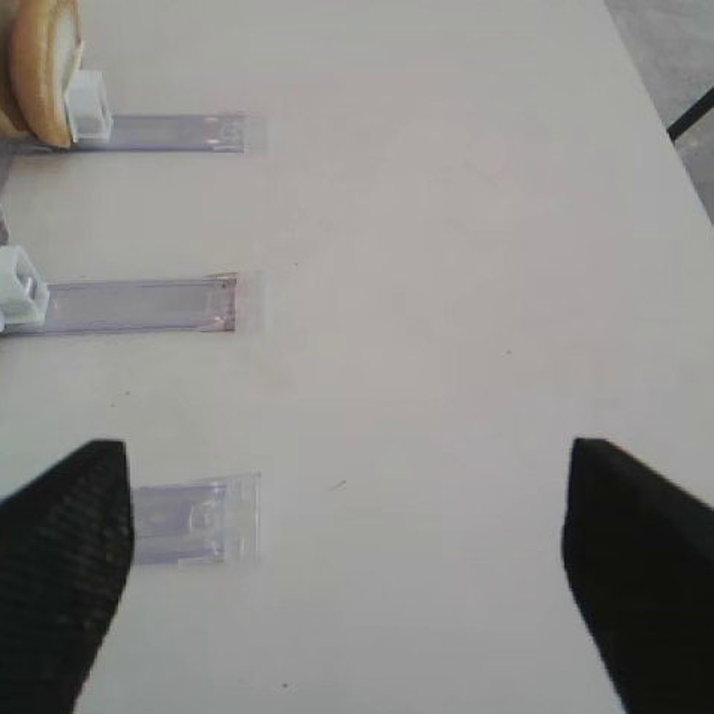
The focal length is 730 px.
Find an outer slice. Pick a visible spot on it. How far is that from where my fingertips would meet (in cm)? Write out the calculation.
Where the fingertips would meet: pixel (347, 486), depth ≈ 12.2 cm
Outer slice: pixel (48, 23), depth ≈ 34.5 cm
Ahead = object depth - fingertip depth = 34.5 - 12.2 = 22.3 cm
Right of the fingertips ≈ -14.1 cm
Down from the fingertips ≈ -17.2 cm
Straight-line distance = √(ahead² + right² + down²) = √(22.3² + (-14.1)² + (-17.2)²) = 31.5 cm
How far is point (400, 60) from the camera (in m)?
0.477
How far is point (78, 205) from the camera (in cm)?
38.4
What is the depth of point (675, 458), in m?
0.320
